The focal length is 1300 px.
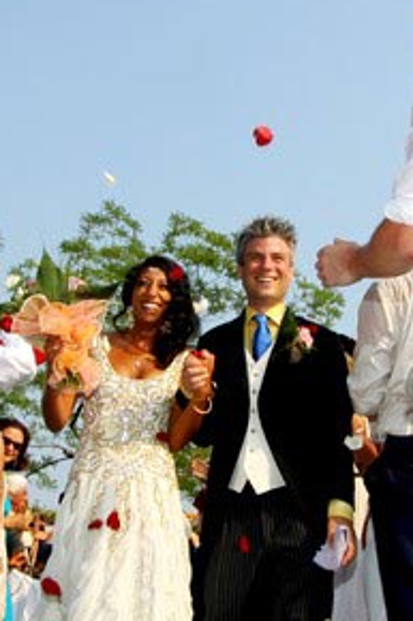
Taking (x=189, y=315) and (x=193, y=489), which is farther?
(x=193, y=489)

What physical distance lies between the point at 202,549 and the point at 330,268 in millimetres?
2530

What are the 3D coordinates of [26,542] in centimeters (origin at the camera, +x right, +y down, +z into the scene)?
(-196, 253, 1407)

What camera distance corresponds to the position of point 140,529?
5.99 meters

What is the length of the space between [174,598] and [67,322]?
4.66ft

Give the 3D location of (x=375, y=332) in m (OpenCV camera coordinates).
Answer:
(0.76, 0.10, 5.87)

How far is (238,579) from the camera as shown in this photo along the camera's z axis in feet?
20.0

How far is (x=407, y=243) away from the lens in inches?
150

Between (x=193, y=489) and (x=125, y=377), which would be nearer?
(x=125, y=377)

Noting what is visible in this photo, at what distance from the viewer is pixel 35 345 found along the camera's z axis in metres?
6.78

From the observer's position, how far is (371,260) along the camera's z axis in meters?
3.93

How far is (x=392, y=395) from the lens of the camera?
5.59m

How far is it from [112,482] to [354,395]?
121cm

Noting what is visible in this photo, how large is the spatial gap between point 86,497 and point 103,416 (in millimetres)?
411

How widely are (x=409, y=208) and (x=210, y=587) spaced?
2.89m

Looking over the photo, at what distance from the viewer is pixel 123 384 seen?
6.32 metres

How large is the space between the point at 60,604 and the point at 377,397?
182cm

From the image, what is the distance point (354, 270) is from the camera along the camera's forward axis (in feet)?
13.2

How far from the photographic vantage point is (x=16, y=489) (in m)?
12.6

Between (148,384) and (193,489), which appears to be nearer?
(148,384)

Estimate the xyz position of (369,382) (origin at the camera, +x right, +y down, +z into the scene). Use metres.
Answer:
(0.71, 0.32, 5.76)
